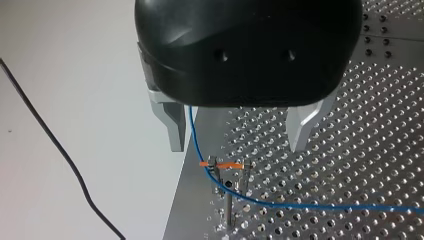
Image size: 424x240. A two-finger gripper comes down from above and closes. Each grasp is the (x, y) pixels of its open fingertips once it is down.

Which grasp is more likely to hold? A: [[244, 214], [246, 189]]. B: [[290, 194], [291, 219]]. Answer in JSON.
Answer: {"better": "B", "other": "blocked"}

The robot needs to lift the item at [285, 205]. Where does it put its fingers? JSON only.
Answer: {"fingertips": [[282, 194], [282, 217]]}

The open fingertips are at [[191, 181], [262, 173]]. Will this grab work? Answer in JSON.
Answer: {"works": true}

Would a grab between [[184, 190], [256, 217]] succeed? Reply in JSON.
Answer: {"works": false, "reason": "slips"}

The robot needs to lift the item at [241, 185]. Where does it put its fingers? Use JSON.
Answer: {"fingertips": [[194, 169], [261, 187]]}

